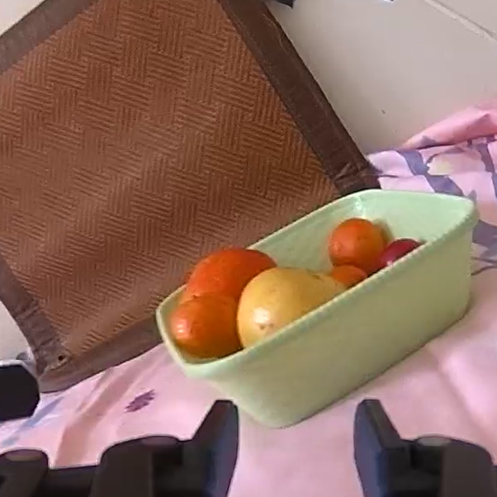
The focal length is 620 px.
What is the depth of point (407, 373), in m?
0.296
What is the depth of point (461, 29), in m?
0.553
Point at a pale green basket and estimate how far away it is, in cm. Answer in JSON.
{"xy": [286, 378], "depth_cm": 28.4}
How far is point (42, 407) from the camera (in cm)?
50.6
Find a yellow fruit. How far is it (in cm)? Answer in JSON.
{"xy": [281, 295], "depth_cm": 30.1}
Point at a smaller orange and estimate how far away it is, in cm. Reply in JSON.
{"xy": [203, 325], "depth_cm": 32.2}
